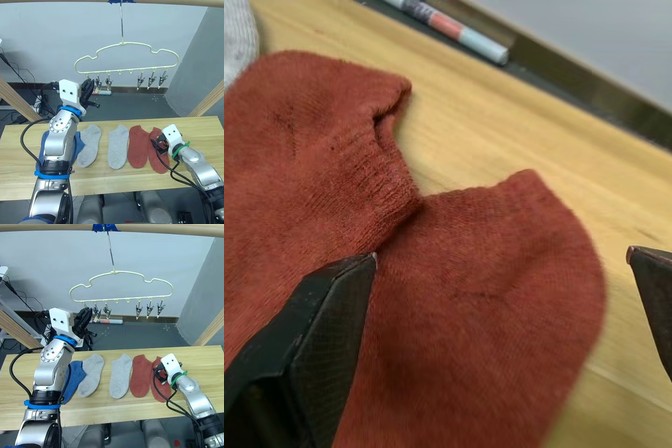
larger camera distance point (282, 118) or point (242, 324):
Point (282, 118).
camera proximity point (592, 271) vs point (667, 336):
Point (667, 336).
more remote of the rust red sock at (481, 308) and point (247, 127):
Point (247, 127).
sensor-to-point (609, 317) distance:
12.6 centimeters.
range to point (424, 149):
15.2 centimeters.
